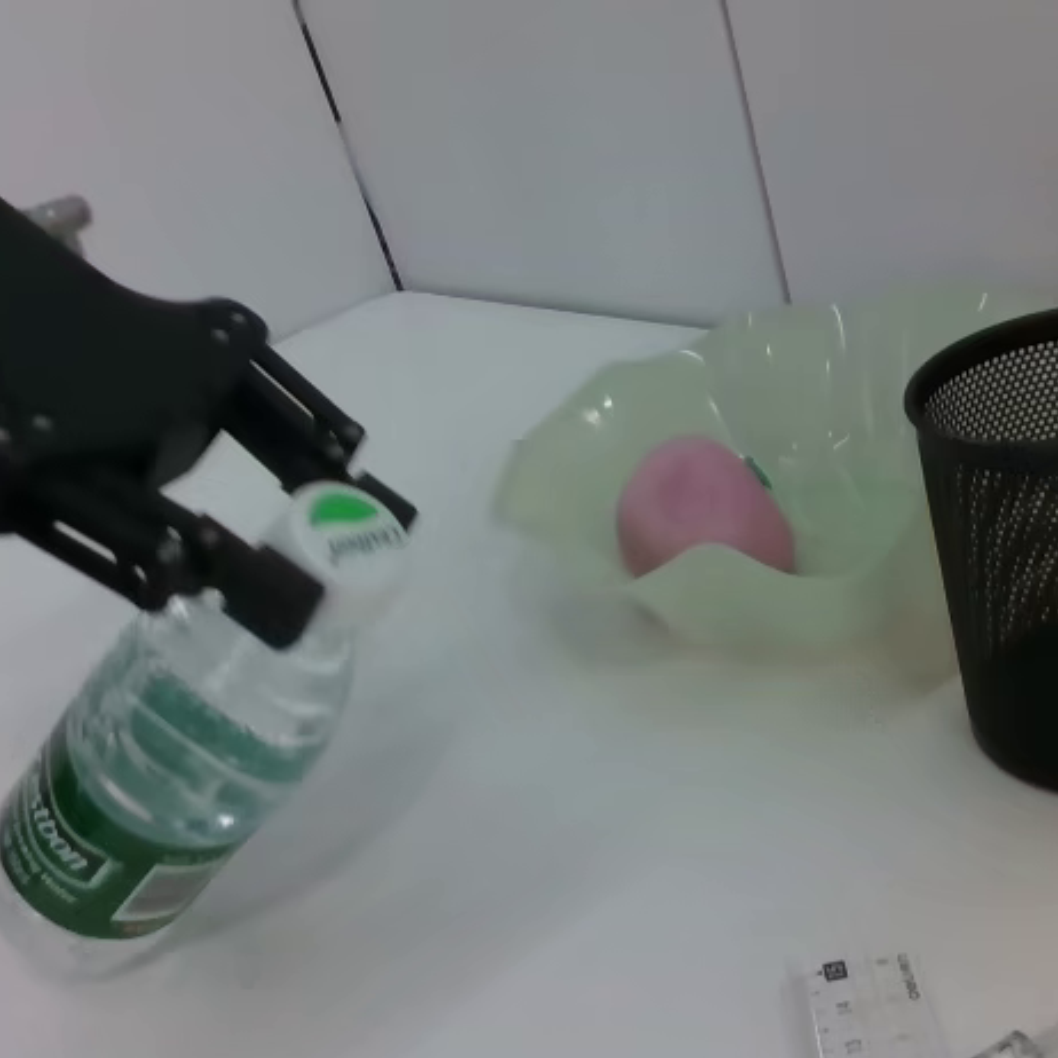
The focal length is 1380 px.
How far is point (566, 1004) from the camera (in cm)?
34.6
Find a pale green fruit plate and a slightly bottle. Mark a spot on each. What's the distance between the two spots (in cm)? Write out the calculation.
Pale green fruit plate: pixel (795, 388), depth ~ 56.5 cm
Slightly bottle: pixel (195, 727), depth ~ 32.5 cm
Gap across the image ~ 20.3 cm
Depth gap = 56.5 - 32.5 = 24.0 cm
Distance = sqrt(gap across the image**2 + depth gap**2) = sqrt(20.3**2 + 24.0**2) = 31.4 cm
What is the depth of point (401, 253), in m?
0.99
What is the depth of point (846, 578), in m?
0.39
